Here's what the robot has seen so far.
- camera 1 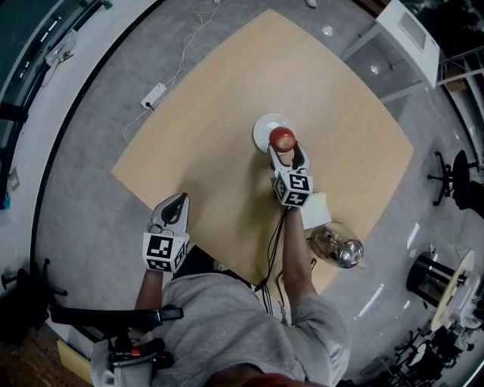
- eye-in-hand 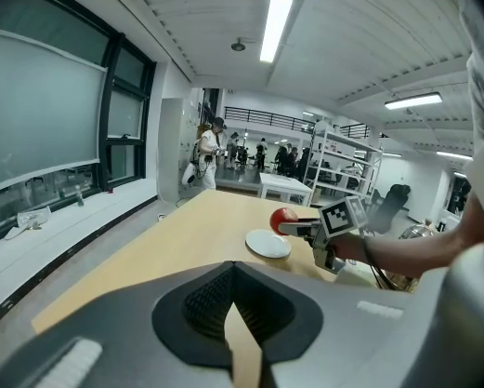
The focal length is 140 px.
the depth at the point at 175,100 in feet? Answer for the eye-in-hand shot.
6.1
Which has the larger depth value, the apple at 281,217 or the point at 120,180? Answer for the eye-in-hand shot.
point at 120,180
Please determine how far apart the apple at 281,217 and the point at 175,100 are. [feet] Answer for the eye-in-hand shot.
8.1
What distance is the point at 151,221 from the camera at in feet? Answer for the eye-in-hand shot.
5.7
